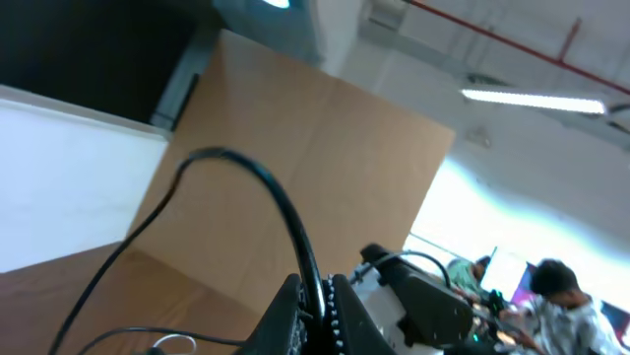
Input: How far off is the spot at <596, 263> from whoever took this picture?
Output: 11ft
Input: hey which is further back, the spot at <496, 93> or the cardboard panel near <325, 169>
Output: The spot at <496, 93>
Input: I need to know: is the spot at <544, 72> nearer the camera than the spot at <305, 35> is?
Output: No
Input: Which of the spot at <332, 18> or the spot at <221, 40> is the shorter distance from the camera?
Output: The spot at <221, 40>
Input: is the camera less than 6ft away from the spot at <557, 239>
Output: No
